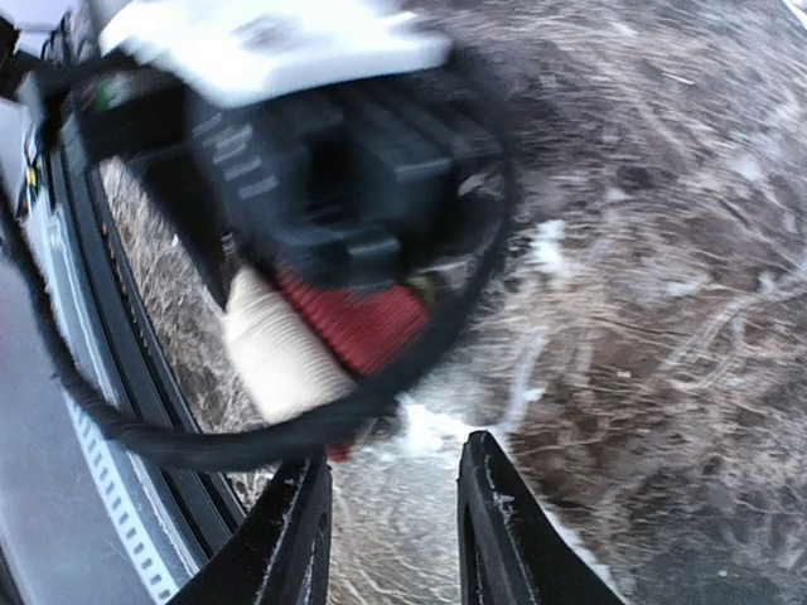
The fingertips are seven centimetres off the table.
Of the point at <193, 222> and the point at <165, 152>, the point at <193, 222> is lower.
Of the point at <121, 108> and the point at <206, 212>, the point at <121, 108> is higher.
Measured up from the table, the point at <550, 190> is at zero centimetres.
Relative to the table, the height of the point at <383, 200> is ten centimetres.
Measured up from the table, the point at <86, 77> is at eleven centimetres.
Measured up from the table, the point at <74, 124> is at eleven centimetres.
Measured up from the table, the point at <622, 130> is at zero centimetres.
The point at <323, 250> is ten centimetres above the table.
